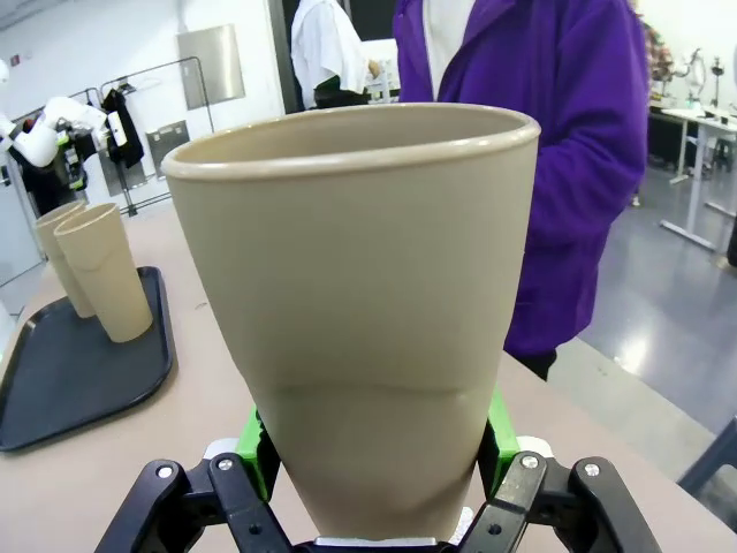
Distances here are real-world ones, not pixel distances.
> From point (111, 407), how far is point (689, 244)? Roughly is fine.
317 centimeters.
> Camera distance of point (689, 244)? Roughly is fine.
232 centimeters.
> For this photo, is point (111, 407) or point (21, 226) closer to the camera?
Point (111, 407).
